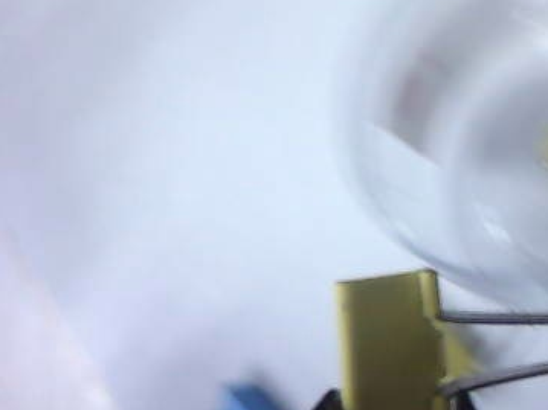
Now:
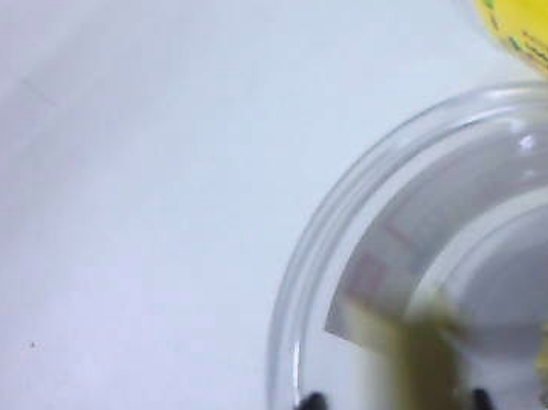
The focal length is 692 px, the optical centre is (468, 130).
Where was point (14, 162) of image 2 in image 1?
[84, 38]
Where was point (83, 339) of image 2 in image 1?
[166, 172]
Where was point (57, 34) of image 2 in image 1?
out of view
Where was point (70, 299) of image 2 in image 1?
[151, 143]
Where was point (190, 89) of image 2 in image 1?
out of view
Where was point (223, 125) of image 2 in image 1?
out of view
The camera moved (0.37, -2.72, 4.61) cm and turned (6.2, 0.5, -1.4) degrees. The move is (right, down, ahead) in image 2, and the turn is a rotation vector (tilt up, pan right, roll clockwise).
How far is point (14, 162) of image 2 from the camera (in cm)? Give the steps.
In image 1: (84, 38)
Lens distortion: small
With the camera's turn undone = (84, 38) rotated by (-6.2, -0.5, 1.4) degrees = (81, 104)
Parallax in x = 81 − 14 = 67 px
Pixels from centre = 81 − 468 = -387 px
Depth = (focal length × move right − pixels from centre × move ahead) / parallax = (692 × 0.37 − (-387) × 4.61) / 67 = (256.04 − (-1784.07)) / 67 = 2040.11 / 67 = 30.4 cm
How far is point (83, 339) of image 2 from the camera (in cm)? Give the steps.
In image 1: (166, 172)
Lens distortion: small
With the camera's turn undone = (166, 172) rotated by (-6.2, -0.5, 1.4) degrees = (153, 241)
Parallax in y = 241 − 339 = -98 px
Pixels from centre = 241 − 130 = 111 px
Depth = (focal length × move down − pixels from centre × move ahead) / parallax = (692 × (-2.72) − 111 × 4.61) / (-98) = (-1882.24 − 511.71) / (-98) = -2393.95 / (-98) = 24.4 cm
